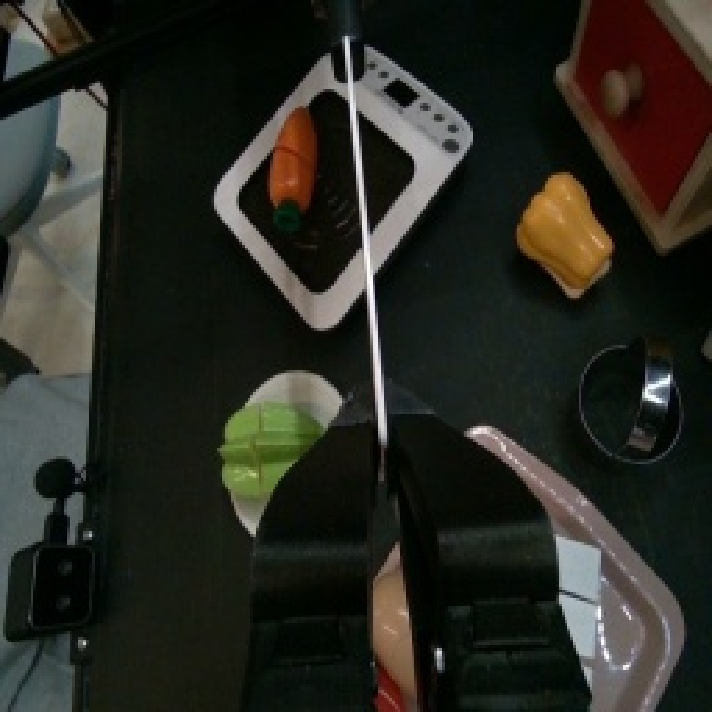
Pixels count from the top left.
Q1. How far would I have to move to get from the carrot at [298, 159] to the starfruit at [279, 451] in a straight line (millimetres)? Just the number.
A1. 207

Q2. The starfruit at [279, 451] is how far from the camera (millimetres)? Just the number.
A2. 314

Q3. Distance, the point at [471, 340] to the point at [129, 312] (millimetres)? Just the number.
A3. 327

